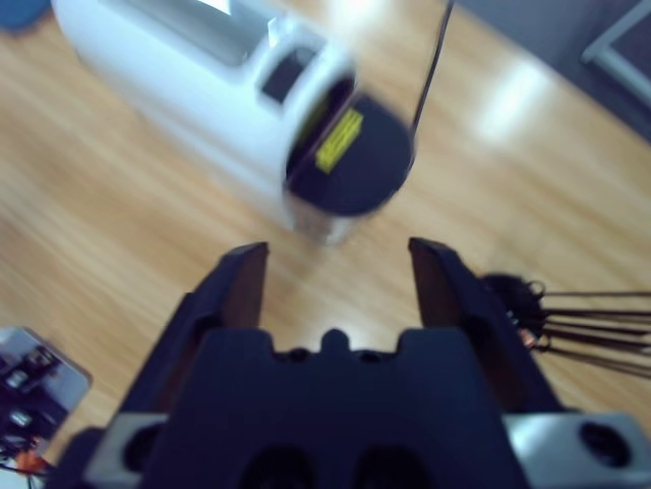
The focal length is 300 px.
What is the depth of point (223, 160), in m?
0.24
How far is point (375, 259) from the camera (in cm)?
38.7
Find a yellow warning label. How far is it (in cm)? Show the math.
Pixel: (347, 131)
Edges: (319, 167), (359, 113)
Apparent size = sqrt((359 - 319)^2 + (167 - 113)^2) = 67 px
Actual size ≈ 5.3 cm
Depth = focal length * actual size / apparent size = 300 * 5.3 / 67 = 23.7 cm
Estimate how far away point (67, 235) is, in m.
0.36
